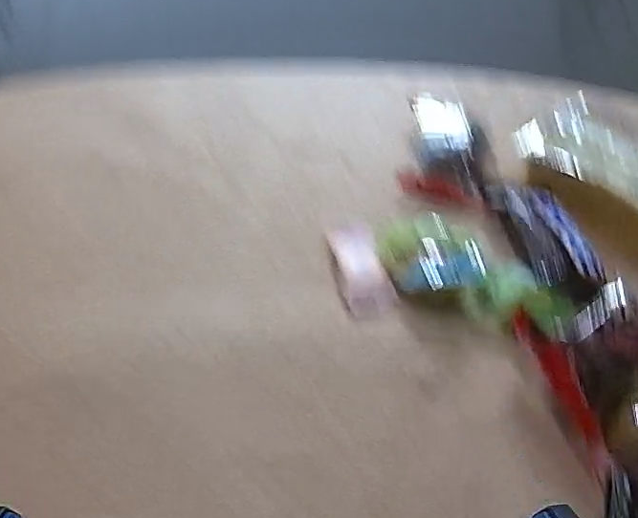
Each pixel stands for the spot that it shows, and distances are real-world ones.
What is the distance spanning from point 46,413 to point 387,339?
12.2 cm

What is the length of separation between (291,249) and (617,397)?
140 mm

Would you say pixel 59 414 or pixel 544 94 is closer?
pixel 59 414

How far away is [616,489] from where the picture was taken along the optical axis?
0.530 feet

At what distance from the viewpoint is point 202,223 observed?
0.254 metres

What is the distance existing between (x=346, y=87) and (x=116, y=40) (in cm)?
50.5

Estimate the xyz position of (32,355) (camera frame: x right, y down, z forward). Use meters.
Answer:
(-0.102, 0.032, 0.190)

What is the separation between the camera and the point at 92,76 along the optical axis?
1.191 ft

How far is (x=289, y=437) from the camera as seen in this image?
17.7cm

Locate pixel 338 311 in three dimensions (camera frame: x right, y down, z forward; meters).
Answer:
(0.007, 0.019, 0.221)

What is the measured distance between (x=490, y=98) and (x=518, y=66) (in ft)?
1.806

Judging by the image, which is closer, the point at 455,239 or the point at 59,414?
the point at 59,414

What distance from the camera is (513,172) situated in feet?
1.045

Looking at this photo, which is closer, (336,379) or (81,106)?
(336,379)

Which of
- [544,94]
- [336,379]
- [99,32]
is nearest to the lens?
[336,379]

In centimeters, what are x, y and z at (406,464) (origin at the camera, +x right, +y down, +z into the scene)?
(2.8, 6.3, 17.3)

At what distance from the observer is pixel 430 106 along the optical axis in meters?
0.367

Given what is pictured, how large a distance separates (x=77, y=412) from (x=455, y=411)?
0.126 meters

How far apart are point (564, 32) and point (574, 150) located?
0.684 meters

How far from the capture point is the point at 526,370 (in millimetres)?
208

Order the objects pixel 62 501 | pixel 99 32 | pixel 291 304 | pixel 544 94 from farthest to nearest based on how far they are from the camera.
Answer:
pixel 99 32
pixel 544 94
pixel 291 304
pixel 62 501

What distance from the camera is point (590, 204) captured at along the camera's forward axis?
0.913 ft

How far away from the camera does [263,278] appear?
0.231 m
